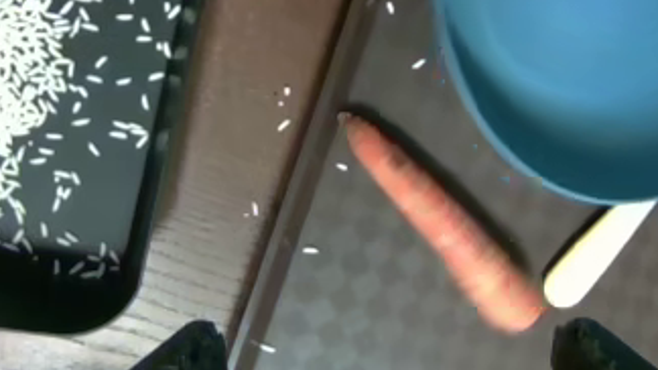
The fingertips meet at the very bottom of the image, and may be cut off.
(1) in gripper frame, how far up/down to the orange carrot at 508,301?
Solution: down by 148 millimeters
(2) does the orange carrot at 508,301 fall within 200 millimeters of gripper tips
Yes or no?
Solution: no
